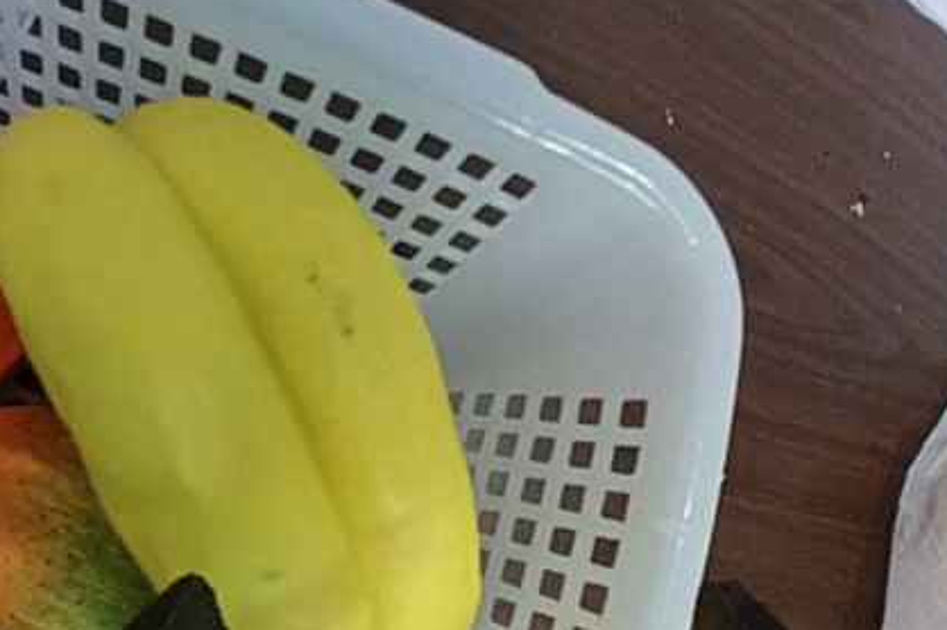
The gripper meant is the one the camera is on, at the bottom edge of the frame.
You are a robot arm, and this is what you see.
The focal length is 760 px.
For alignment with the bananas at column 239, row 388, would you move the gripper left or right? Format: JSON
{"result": "left"}

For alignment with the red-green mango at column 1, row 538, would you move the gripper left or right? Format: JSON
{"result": "left"}

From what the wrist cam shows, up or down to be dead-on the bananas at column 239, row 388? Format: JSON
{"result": "up"}

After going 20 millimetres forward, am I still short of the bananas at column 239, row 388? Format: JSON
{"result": true}

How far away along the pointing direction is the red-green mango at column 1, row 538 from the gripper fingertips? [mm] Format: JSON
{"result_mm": 31}

